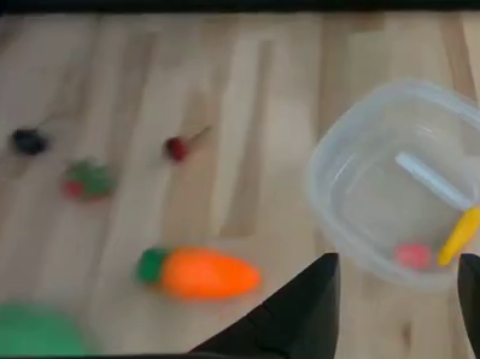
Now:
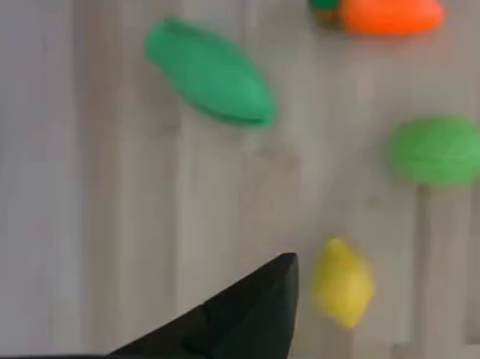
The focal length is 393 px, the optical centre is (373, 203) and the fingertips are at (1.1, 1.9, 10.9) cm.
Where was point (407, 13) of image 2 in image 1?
[221, 281]
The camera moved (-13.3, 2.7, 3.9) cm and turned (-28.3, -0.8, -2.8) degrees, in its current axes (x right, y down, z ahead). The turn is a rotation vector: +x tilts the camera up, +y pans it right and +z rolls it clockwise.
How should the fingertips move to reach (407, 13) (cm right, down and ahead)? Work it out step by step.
In image 1: (221, 281)
Lens distortion: small
Without the rotation = (221, 281) rotated by (28.3, 0.8, 2.8) degrees = (224, 75)
Parallax in x = 224 − 407 = -183 px
Pixels from centre = 224 − 373 = -149 px
Depth = (focal length × move right − pixels from centre × move ahead) ÷ parallax = (393 × (-13.3) − (-149) × 3.9) ÷ (-183) = (-5226.9 − (-581.1)) ÷ (-183) = -4645.8 ÷ (-183) = 25.4 cm
Right of the camera = (x − centre x) × depth ÷ focal length = (407 − 373) × 25.4 ÷ 393 = 2.2 cm
Down from the camera = (y − centre y) × depth ÷ focal length = (13 − 203) × 25.4 ÷ 393 = -12.3 cm
Offset = (right, down, depth) − fingertips = (2.2, -12.3, 25.4) − (1.1, 1.9, 10.9) = (1.1, -14.2, 14.5) cm
If I closed now, would that point be between the fingertips? no
